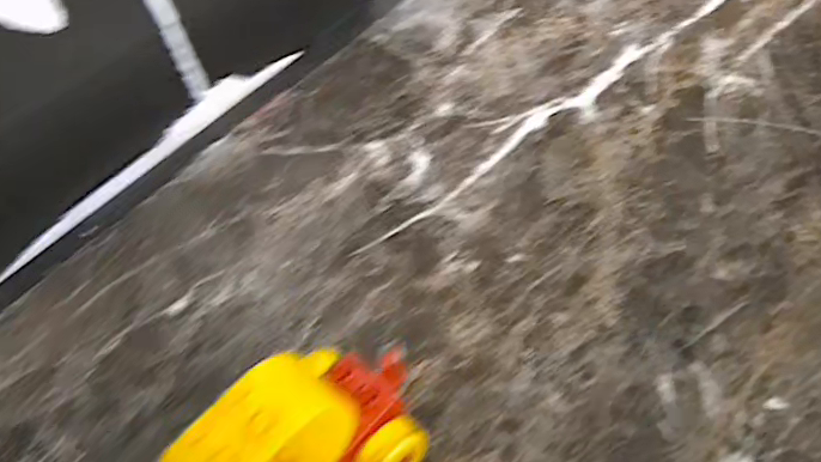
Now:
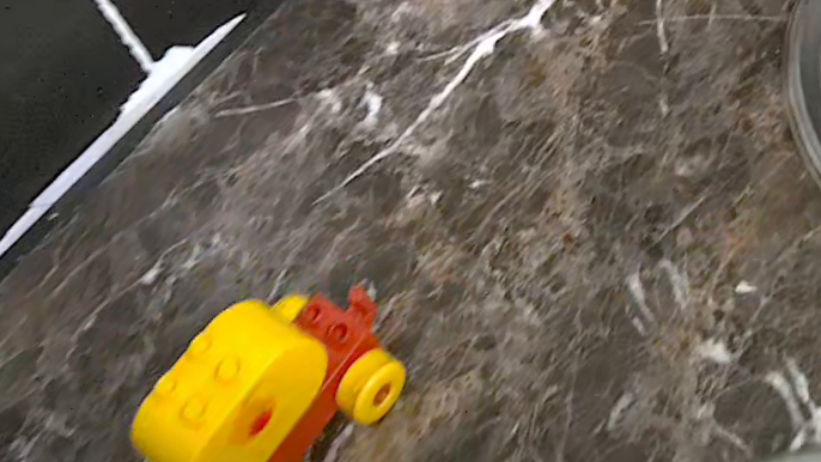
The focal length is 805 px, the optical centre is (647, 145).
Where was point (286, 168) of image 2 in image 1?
[327, 215]
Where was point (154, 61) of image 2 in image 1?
[207, 89]
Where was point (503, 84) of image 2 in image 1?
[550, 161]
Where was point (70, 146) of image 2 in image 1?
[111, 162]
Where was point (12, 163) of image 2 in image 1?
[55, 172]
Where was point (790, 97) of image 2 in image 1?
out of view
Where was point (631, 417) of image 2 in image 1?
out of view
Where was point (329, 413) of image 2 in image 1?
out of view
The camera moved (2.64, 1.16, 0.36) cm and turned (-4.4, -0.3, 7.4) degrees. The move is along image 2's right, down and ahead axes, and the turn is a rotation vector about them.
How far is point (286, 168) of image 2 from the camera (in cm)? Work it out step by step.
Match in image 1: (327, 215)
Lens distortion: small
Without the rotation = (327, 215) rotated by (4.4, 0.3, -7.4) degrees = (341, 193)
Disparity in x = 341 - 286 = 55 px
Pixels from centre = 341 - 647 = -306 px
Depth = (focal length * move right - pixels from centre * move ahead) / disparity = (805 * 2.64 - (-306) * 0.36) / 55 = (2125.2 - (-110.16)) / 55 = 2235.36 / 55 = 40.6 cm
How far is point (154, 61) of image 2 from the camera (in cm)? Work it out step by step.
Match in image 1: (207, 89)
Lens distortion: small
Without the rotation = (207, 89) rotated by (4.4, 0.3, -7.4) degrees = (202, 84)
Disparity in x = 202 - 154 = 48 px
Pixels from centre = 202 - 647 = -445 px
Depth = (focal length * move right - pixels from centre * move ahead) / disparity = (805 * 2.64 - (-445) * 0.36) / 48 = (2125.2 - (-160.2)) / 48 = 2285.4 / 48 = 47.6 cm
